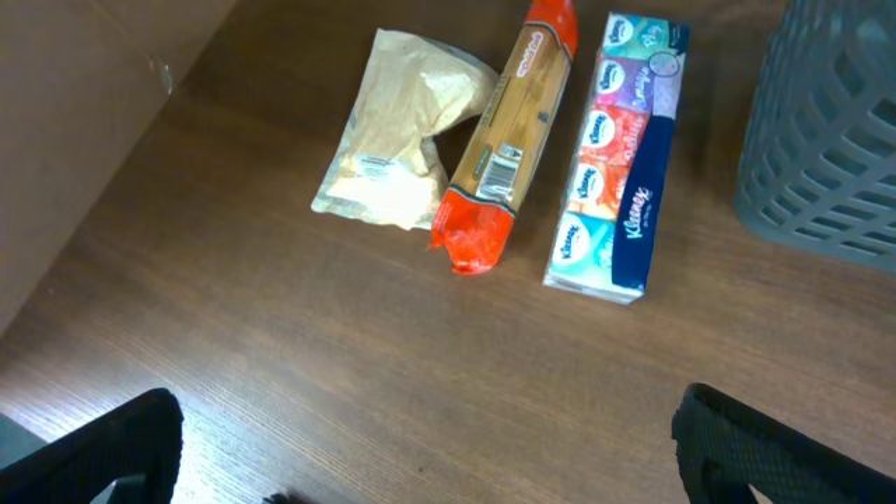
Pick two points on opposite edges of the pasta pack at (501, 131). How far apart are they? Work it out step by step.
True span ≈ 6.4 cm
Edges: (479, 123), (542, 148)
Apparent span = √((542 - 479)² + (148 - 123)²) = 68 px
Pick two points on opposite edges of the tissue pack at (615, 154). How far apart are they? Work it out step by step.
True span ≈ 7.3 cm
Edges: (578, 146), (666, 167)
Apparent span = √((666 - 578)² + (167 - 146)²) = 90 px
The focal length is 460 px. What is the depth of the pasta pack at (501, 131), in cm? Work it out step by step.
Depth = focal length × true span / apparent span = 460 × 6.4 / 68 = 43.3 cm
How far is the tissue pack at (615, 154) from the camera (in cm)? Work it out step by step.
Depth = focal length × true span / apparent span = 460 × 7.3 / 90 = 37.3 cm
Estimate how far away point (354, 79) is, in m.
0.52
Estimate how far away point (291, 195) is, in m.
0.48
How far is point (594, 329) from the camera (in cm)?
38.7
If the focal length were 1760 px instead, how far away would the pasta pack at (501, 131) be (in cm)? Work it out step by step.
Depth = focal length × true span / apparent span = 1760 × 6.4 / 68 = 165.6 cm
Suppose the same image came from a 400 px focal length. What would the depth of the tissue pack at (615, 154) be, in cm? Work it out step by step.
Depth = focal length × true span / apparent span = 400 × 7.3 / 90 = 32.4 cm
